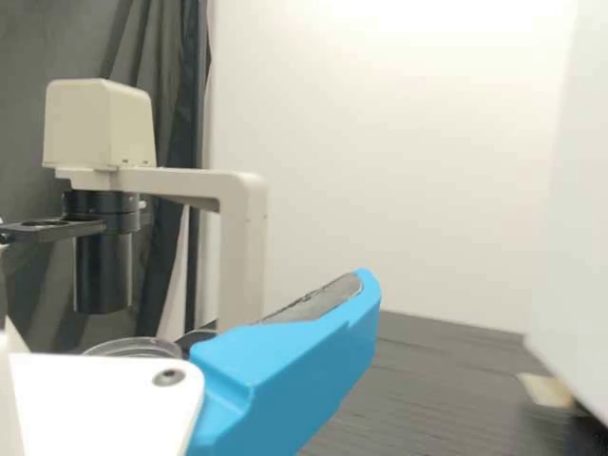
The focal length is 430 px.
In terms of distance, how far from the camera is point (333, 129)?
3.236 feet

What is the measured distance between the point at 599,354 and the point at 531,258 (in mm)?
533

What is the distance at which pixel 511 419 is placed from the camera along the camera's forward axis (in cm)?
42.8

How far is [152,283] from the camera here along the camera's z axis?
1.192 meters

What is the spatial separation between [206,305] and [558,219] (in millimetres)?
919

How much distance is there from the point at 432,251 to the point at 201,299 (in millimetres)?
625

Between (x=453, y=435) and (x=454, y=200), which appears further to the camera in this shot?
(x=454, y=200)

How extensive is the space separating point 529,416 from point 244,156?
2.716ft

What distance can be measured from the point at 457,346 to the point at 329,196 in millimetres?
477

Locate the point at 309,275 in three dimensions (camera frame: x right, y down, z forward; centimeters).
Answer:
(1.3, 11.6, 103.4)

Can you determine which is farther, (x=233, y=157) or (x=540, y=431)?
(x=233, y=157)

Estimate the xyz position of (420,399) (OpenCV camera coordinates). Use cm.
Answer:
(12.4, 18.4, 45.9)

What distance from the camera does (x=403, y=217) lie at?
94.4 centimetres

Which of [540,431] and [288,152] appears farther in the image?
[288,152]

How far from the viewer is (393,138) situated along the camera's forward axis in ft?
3.085

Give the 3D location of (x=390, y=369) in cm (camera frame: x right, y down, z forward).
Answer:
(10.8, 17.6, 53.4)

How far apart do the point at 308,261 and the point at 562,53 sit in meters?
0.675

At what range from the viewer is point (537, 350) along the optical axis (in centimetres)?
51.3

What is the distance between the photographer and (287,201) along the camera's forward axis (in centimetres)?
103.8

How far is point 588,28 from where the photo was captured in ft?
1.413

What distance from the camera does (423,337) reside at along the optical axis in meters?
0.658
